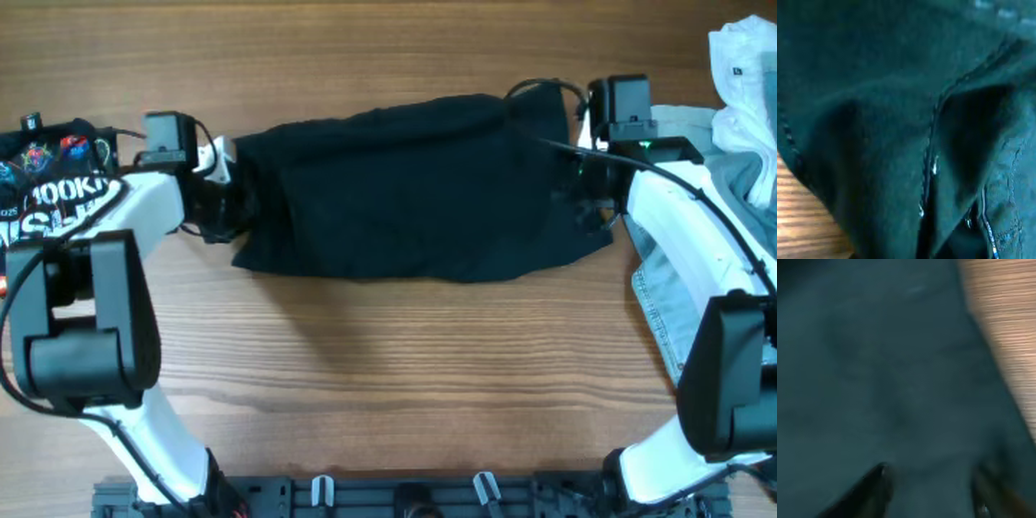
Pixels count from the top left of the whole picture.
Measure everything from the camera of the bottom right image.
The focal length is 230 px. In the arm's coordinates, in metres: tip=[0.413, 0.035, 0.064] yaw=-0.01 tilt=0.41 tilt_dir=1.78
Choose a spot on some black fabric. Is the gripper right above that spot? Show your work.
Black fabric: pixel (847, 367)
Spot straight below the gripper: (940, 434)
Error right in the picture ~ -0.071 m
Error up in the picture ~ 0.047 m
Picture right, in the arm's axes = (cos(yaw), sin(yaw)) = (cos(-0.01), sin(-0.01)) = (1.000, -0.010)
Picture up, in the arm's axes = (-sin(yaw), cos(yaw)) = (0.010, 1.000)
Move = error right * picture right + error up * picture up = -0.071 * (1.000, -0.010) + 0.047 * (0.010, 1.000) = (-0.071, 0.048) m
Target = tip + move = (0.413, 0.035) + (-0.071, 0.048) = (0.342, 0.083) m
Distance to move = sqrt((-0.071)**2 + 0.048**2) = 0.086 m
Lined up (within 0.02 m)? 0.086 >= 0.02, so no
